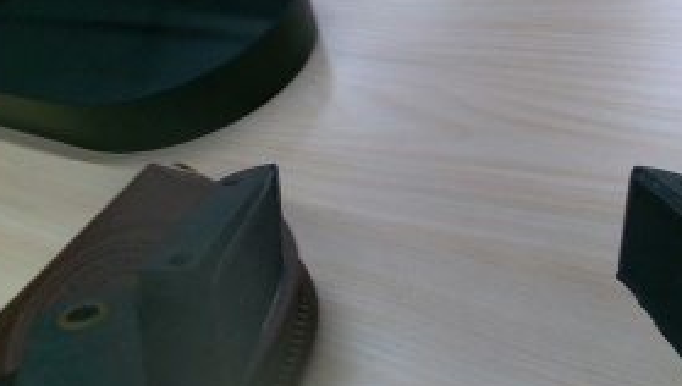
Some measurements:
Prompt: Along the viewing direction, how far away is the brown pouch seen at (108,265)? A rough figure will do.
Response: Roughly 17 cm.

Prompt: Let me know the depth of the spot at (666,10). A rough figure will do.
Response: Roughly 24 cm.

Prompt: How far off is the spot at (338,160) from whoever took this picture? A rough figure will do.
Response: Roughly 22 cm.

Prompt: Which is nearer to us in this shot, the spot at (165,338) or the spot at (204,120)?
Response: The spot at (165,338).

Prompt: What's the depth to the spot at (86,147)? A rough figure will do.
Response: Roughly 27 cm.

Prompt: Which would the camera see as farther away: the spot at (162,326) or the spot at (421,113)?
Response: The spot at (421,113).

